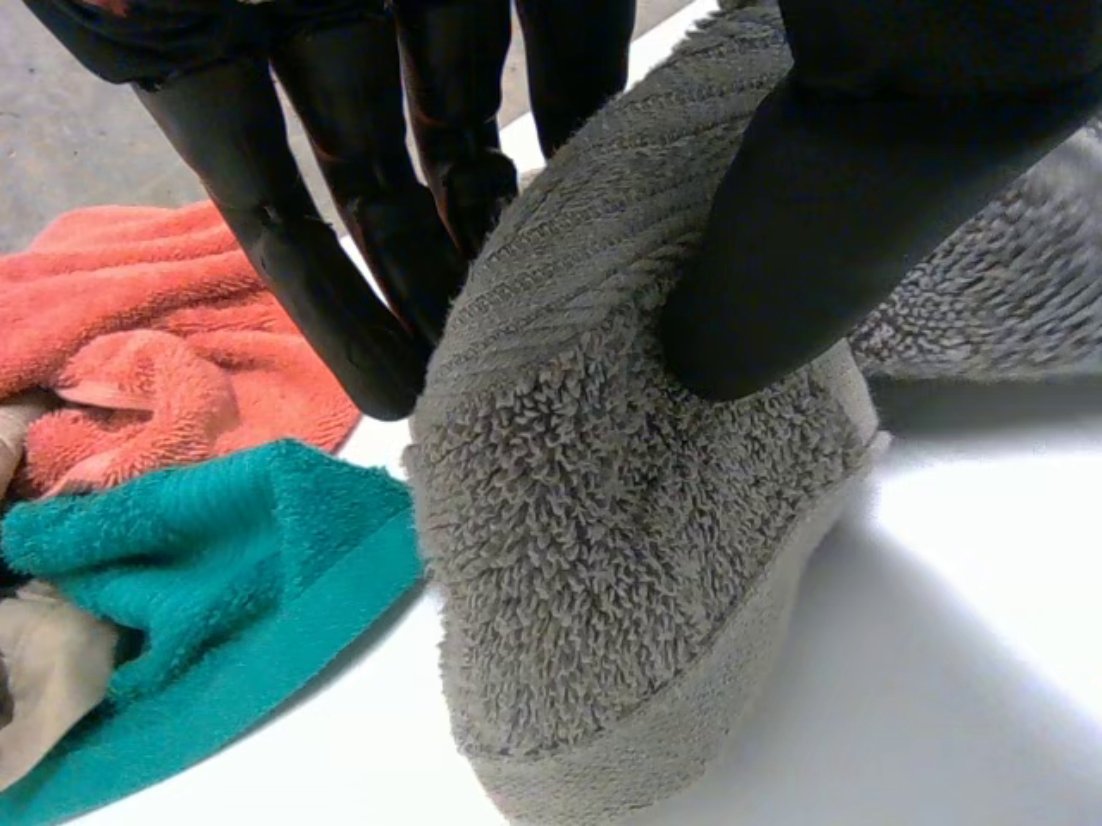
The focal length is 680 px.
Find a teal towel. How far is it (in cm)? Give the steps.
Location: (191, 568)
Endpoints: (159, 471), (225, 744)
Span in the image = sqrt((225 - 159)^2 + (744 - 471)^2) = 281 px
Real span ≈ 8.5 cm
Distance from the camera = focal length * real span / span in the image = 680 * 8.5 / 281 = 20.6 cm
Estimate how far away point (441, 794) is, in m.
0.15
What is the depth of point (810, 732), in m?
0.12
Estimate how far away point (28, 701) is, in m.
0.21
